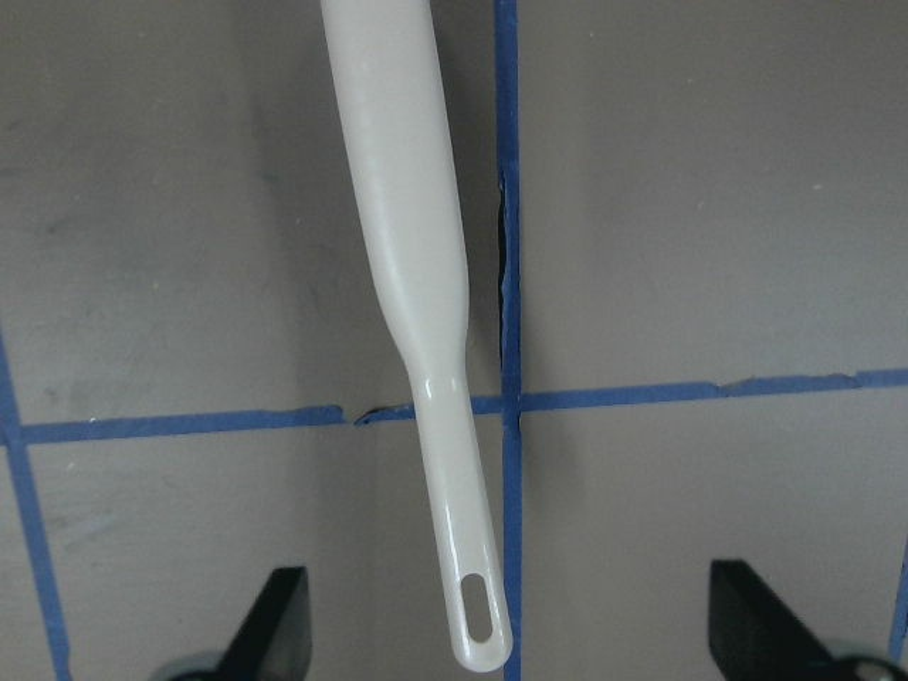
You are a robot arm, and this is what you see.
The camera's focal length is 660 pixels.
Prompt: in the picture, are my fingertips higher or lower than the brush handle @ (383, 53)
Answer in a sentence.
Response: In the picture, the fingertips appear lower than the brush handle @ (383, 53).

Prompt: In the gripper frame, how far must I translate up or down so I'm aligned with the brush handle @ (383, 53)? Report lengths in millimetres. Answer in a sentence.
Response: Jog 154 millimeters up.

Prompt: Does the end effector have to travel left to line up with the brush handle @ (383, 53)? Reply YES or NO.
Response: YES

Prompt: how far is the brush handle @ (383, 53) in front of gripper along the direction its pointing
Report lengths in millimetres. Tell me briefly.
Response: 88 millimeters ahead.

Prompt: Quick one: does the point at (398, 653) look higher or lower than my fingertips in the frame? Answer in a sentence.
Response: In the frame, the point at (398, 653) appears lower than the fingertips.

